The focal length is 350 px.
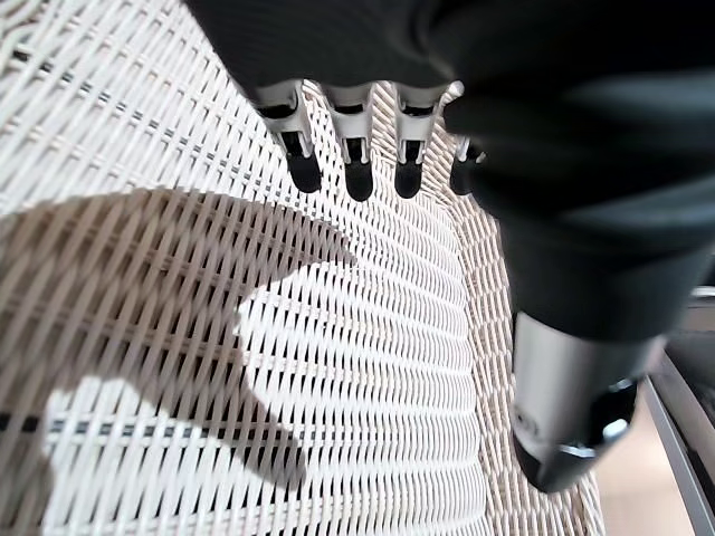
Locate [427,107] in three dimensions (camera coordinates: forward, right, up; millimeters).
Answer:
(115, 20, 59)

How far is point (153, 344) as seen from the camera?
10.8 cm

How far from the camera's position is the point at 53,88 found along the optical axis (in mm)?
109

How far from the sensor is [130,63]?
0.13m

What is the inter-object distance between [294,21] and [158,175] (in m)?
0.09

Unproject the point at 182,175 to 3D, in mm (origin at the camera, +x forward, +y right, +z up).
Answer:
(132, -69, 43)

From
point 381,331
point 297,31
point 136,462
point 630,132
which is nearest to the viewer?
point 630,132

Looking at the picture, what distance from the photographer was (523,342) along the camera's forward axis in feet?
0.23

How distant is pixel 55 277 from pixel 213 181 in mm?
66

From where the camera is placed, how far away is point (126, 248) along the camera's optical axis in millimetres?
111

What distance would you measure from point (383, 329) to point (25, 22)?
184mm

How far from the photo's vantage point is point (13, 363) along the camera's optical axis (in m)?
0.09

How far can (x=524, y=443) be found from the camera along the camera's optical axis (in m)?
0.08

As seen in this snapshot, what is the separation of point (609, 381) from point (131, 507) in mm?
117

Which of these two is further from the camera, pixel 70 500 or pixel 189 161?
pixel 189 161

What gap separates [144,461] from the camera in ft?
0.32

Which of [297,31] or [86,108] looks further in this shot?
[86,108]

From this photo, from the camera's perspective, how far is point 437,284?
0.816 feet

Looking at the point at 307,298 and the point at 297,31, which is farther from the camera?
the point at 307,298

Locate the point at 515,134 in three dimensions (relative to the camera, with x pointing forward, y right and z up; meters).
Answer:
(0.050, 0.022, 0.022)

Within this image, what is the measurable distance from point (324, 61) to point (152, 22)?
0.12 metres

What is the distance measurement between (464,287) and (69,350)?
239mm

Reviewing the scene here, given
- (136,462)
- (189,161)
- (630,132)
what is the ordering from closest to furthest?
1. (630,132)
2. (136,462)
3. (189,161)
